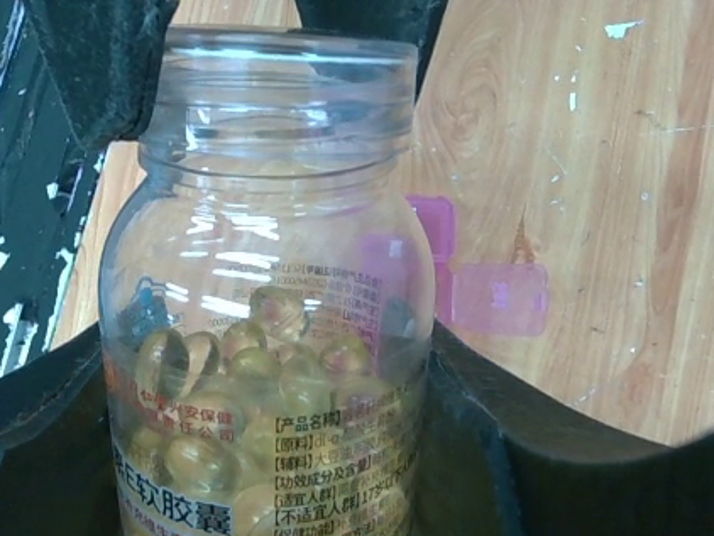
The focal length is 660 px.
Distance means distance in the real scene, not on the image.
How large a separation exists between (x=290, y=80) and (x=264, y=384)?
37mm

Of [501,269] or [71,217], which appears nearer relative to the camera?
[501,269]

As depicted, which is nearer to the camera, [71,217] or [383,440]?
[383,440]

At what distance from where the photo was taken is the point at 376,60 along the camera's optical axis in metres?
0.078

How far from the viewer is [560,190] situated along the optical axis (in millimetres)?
307

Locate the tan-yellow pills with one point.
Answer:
(249, 418)

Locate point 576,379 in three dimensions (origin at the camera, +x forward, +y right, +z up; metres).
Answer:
(0.300, 0.095, -0.048)

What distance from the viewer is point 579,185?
30.7cm

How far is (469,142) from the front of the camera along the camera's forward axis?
1.014 feet

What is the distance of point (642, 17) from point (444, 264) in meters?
0.156

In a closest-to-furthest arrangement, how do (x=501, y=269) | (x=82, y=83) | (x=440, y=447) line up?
1. (x=82, y=83)
2. (x=440, y=447)
3. (x=501, y=269)

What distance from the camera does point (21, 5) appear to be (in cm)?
31.3

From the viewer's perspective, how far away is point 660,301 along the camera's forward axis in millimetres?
303

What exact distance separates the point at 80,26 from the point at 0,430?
0.047 metres

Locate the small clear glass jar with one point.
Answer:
(264, 332)

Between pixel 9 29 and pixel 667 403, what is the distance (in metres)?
0.358

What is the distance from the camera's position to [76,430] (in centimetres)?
9.1

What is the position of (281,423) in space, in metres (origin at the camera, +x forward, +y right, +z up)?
(0.082, -0.009, -0.019)

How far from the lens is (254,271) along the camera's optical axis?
0.079 meters
